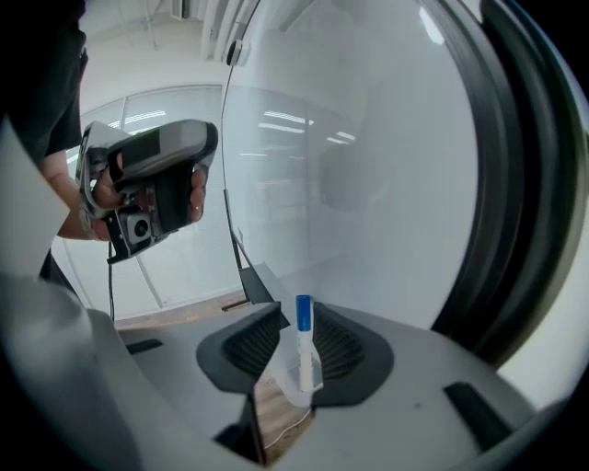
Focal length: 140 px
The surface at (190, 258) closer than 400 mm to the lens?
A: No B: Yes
A

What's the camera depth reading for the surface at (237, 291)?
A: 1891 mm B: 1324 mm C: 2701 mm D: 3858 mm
B

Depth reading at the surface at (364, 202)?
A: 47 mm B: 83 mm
B

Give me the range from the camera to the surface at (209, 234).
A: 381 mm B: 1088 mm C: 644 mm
B

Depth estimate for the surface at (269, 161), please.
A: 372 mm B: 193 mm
B

